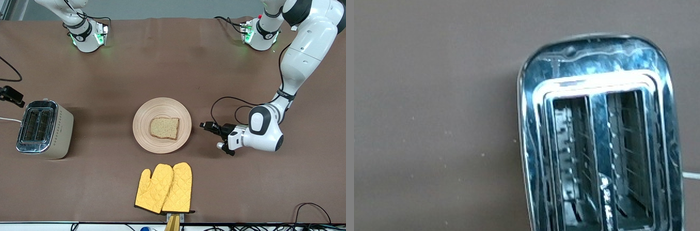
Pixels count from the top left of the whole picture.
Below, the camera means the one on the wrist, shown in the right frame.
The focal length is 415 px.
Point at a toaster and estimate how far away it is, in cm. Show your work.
Pixel: (600, 158)
Opposite edges: (524, 170), (680, 152)
Apparent span = √((680 − 524)² + (170 − 152)²) = 157 px
Real span ≈ 15.5 cm
Depth = focal length × real span / apparent span = 415 × 15.5 / 157 = 41.0 cm
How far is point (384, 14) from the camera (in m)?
0.567
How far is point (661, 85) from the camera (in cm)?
39.9
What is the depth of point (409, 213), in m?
0.582
